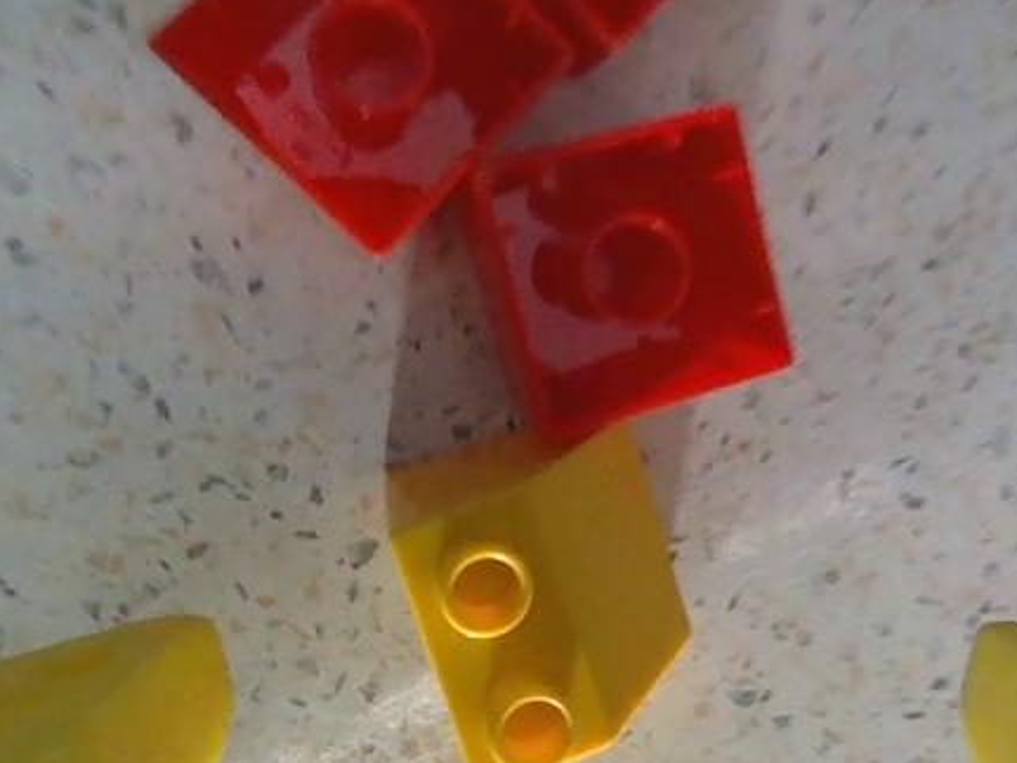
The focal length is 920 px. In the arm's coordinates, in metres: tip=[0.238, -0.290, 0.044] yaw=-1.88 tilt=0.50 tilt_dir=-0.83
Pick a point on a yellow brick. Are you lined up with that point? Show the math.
Yellow brick: pixel (534, 601)
Where the gripper would land: (580, 647)
Error right in the picture ≈ -0.005 m
Error up in the picture ≈ 0.005 m
Picture right, in the arm's axes = (cos(yaw), sin(yaw)) = (cos(-1.88), sin(-1.88)) = (-0.304, -0.953)
Picture up, in the arm's axes = (-sin(yaw), cos(yaw)) = (0.953, -0.304)
Move = error right × picture right + error up × picture up = -0.005 × (-0.304, -0.953) + 0.005 × (0.953, -0.304) = (0.006, 0.003) m
Goal = tip + move = (0.238, -0.290) + (0.006, 0.003) = (0.244, -0.287) m
Length of the move = √(0.006² + 0.003²) = 0.007 m
Lined up (within 0.02 m)? 0.007 < 0.02, so yes
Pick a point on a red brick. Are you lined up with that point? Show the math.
Red brick: pixel (628, 270)
Where the gripper would land: (580, 647)
Error right in the picture ≈ 0.008 m
Error up in the picture ≈ 0.040 m
Picture right, in the arm's axes = (cos(yaw), sin(yaw)) = (cos(-1.88), sin(-1.88)) = (-0.304, -0.953)
Picture up, in the arm's axes = (-sin(yaw), cos(yaw)) = (0.953, -0.304)
Move = error right × picture right + error up × picture up = 0.008 × (-0.304, -0.953) + 0.040 × (0.953, -0.304) = (0.036, -0.020) m
Goal = tip + move = (0.238, -0.290) + (0.036, -0.020) = (0.274, -0.310) m
Length of the move = √(0.036² + (-0.020)²) = 0.041 m
Lined up (within 0.02 m)? 0.041 ≥ 0.02, so no
